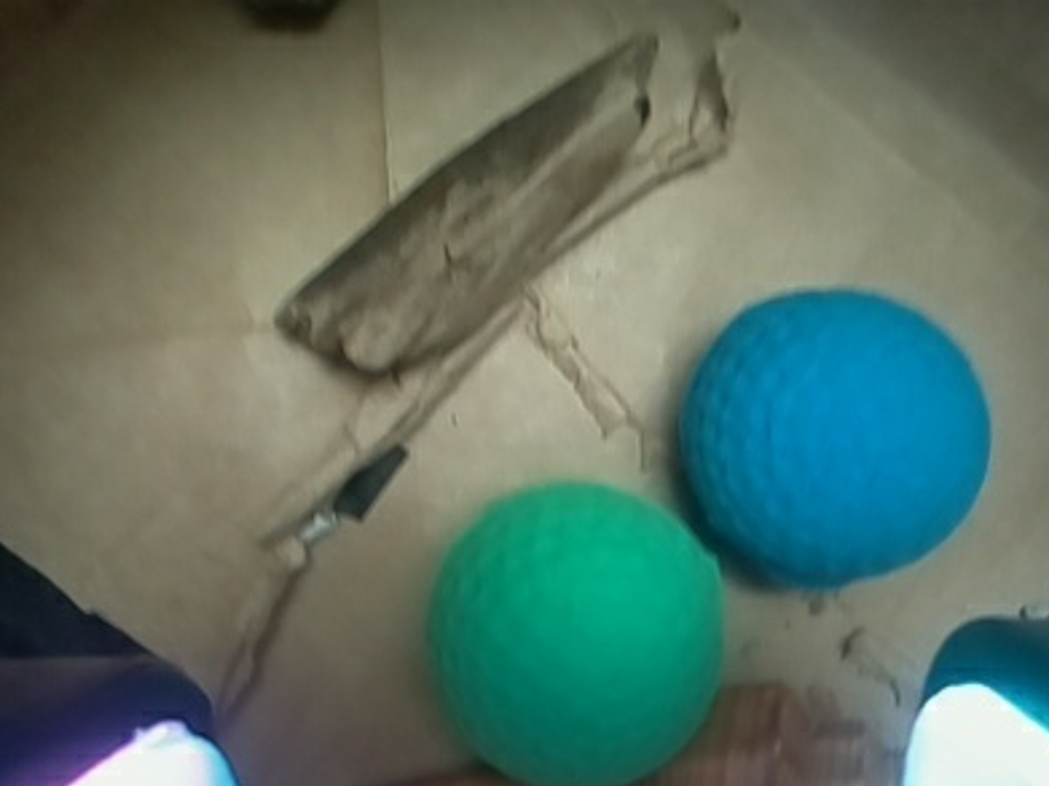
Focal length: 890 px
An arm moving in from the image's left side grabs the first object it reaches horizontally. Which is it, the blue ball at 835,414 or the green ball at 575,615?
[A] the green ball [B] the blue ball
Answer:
[A]
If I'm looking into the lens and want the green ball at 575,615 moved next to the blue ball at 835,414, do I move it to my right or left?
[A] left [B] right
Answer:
[A]
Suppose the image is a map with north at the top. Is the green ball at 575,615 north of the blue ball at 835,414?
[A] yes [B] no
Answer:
[B]
